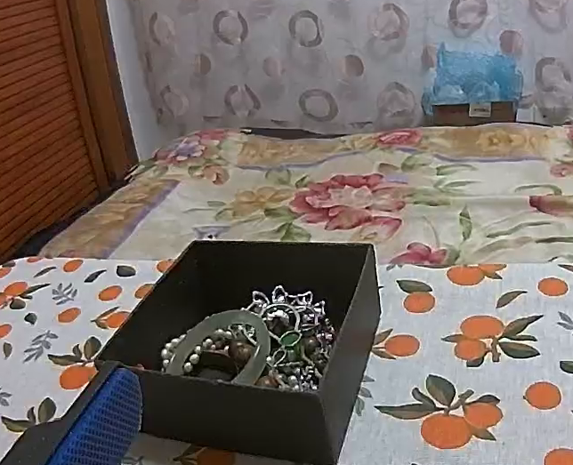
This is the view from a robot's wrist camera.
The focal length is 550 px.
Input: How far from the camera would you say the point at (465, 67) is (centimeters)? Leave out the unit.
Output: 193.1
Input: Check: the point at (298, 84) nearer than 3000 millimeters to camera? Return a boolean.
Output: True
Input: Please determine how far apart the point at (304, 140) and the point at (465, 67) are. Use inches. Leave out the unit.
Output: 32.3
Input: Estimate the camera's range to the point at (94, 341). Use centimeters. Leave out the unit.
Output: 39.1
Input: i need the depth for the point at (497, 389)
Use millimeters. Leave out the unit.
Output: 281
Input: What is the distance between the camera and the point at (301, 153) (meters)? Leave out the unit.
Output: 1.471
